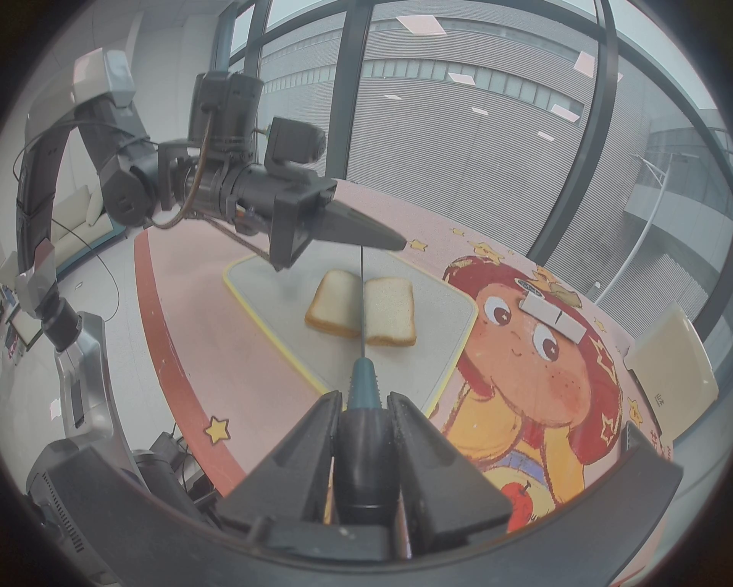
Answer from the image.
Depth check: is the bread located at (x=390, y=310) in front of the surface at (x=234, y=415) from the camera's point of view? no
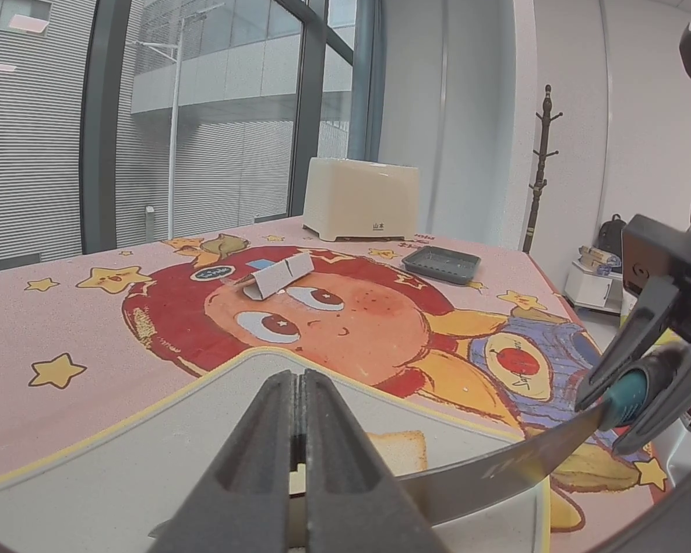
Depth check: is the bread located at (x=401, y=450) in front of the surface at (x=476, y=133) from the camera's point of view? yes
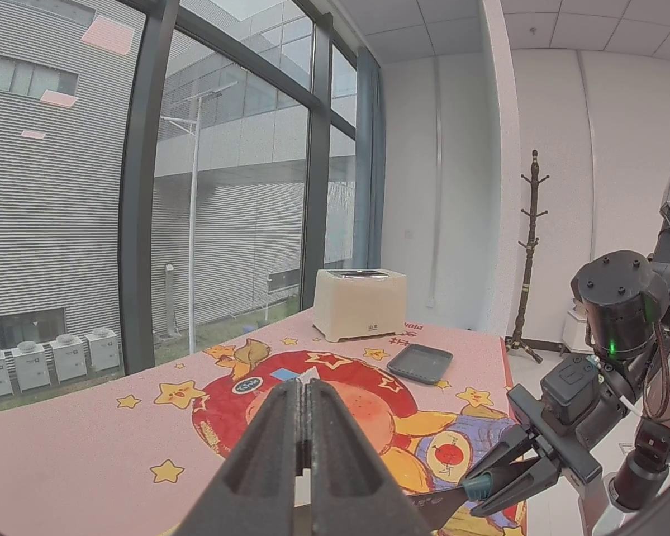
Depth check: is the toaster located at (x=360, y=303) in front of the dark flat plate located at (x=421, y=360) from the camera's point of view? no
